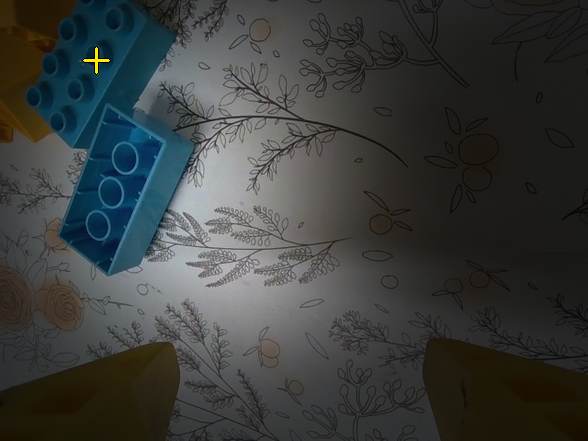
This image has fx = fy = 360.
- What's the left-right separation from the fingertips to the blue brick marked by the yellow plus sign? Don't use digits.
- Left eight centimetres
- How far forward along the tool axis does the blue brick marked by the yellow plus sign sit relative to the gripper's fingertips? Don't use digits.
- Nine centimetres
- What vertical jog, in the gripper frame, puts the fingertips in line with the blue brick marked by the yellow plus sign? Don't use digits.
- Up seven centimetres
